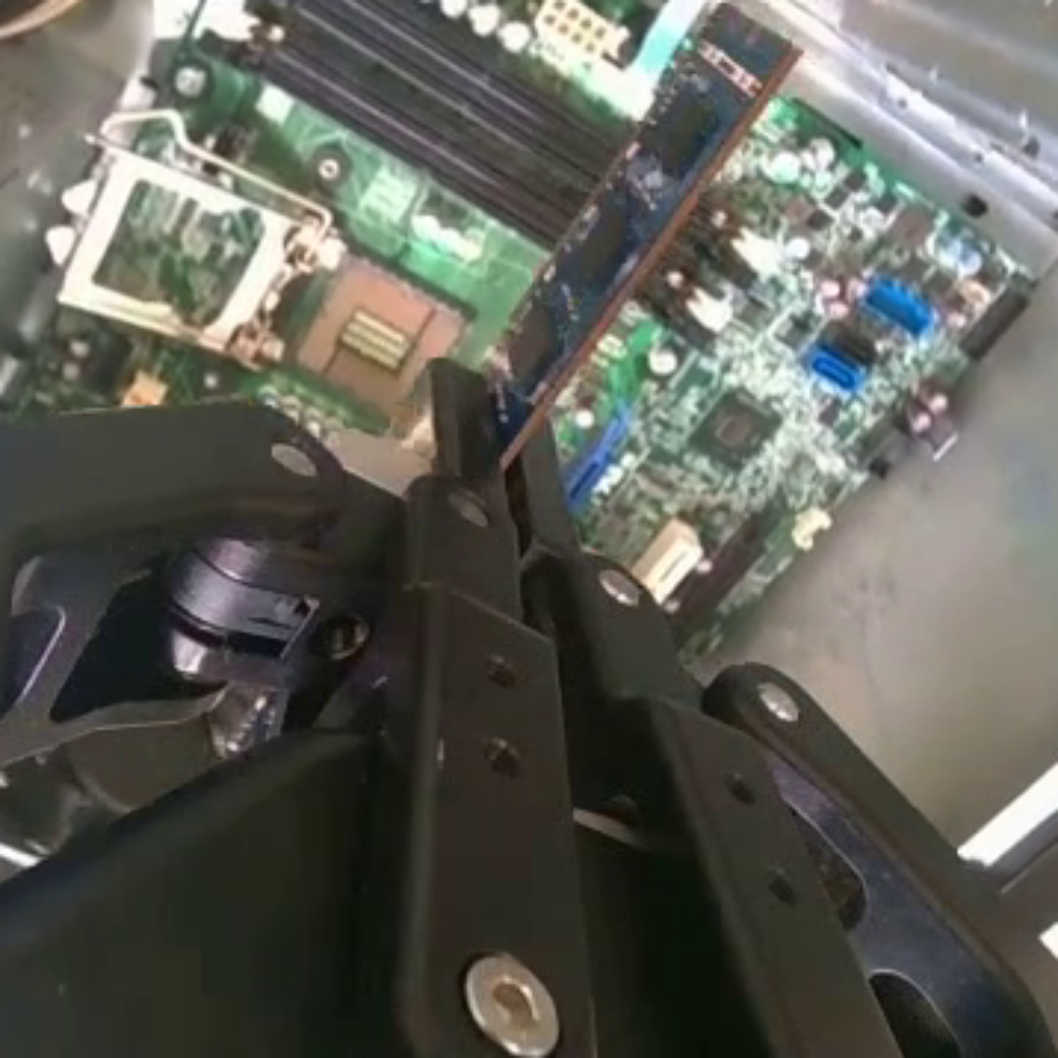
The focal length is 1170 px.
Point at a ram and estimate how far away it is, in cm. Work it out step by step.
Location: (645, 208)
Endpoints: (496, 394), (761, 24)
Span in pixels = sqrt((761 - 496)**2 + (394 - 24)**2) = 455 px
Physical span ~ 5.3 cm
Distance from the camera = focal length * physical span / span in pixels = 1170 * 5.3 / 455 = 13.6 cm
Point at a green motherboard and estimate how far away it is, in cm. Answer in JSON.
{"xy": [793, 356], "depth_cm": 35.2}
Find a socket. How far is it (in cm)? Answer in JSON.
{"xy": [370, 320], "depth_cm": 34.7}
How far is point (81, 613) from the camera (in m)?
0.098
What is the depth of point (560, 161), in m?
0.318
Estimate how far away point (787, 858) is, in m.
0.084
